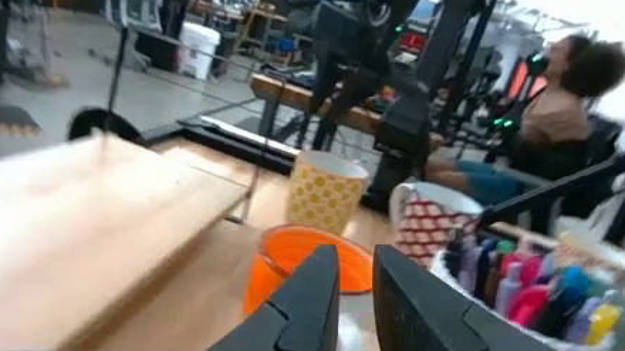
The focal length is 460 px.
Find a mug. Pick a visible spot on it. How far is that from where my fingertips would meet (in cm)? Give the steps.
Where the fingertips would meet: pixel (361, 266), depth ≈ 11.0 cm
Mug: pixel (330, 179), depth ≈ 50.4 cm
Ahead = object depth - fingertip depth = 50.4 - 11.0 = 39.4 cm
Right of the fingertips ≈ 0.3 cm
Down from the fingertips ≈ -2.6 cm
Total distance = √(ahead² + right² + down²) = √(39.4² + 0.3² + (-2.6)²) = 39.5 cm
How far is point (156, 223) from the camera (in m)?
0.408
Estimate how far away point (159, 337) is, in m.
0.342
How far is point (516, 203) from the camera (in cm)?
72.0
